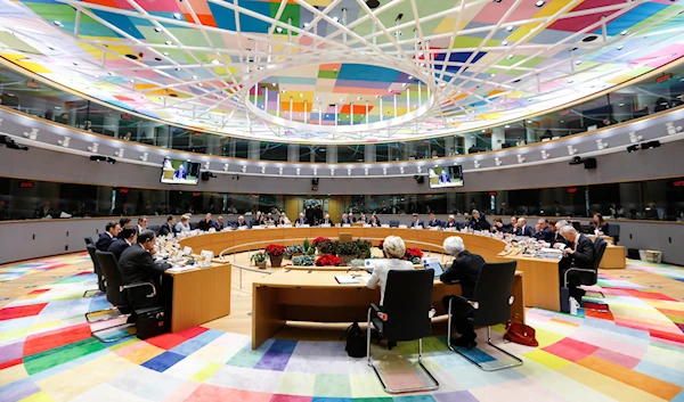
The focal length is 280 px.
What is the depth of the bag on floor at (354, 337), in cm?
297.8
